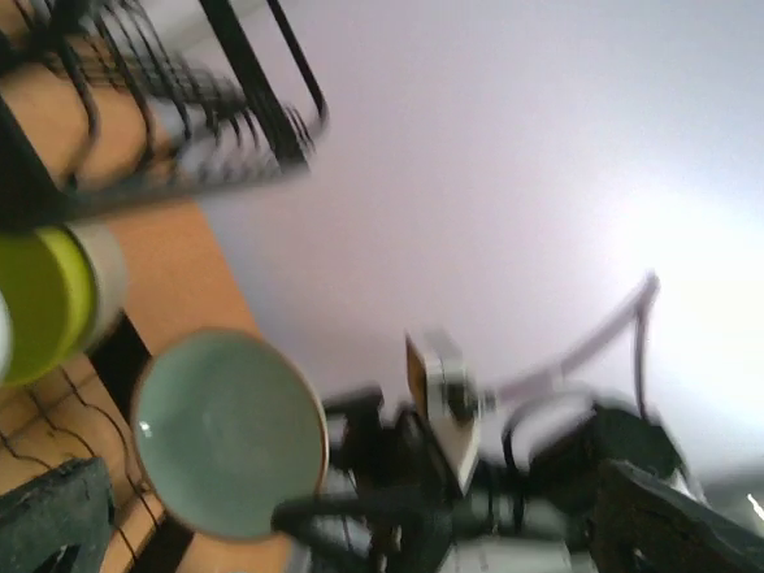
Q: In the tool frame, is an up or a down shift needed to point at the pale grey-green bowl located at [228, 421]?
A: The gripper should go down.
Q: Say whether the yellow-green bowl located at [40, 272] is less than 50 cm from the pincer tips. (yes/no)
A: Yes
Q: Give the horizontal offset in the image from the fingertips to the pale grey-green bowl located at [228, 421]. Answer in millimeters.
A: Looks like 76 mm to the left.
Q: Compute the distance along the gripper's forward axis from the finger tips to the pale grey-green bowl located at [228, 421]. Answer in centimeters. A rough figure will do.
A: Around 18 cm forward.
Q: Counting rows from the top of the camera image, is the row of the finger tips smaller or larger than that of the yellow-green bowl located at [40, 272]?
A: The row number is larger for the finger tips.
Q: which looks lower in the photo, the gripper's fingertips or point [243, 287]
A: The gripper's fingertips are lower in the photo.
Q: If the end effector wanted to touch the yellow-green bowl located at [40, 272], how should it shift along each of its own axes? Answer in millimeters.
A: Go 175 mm to the left, 34 mm down and 191 mm forward.
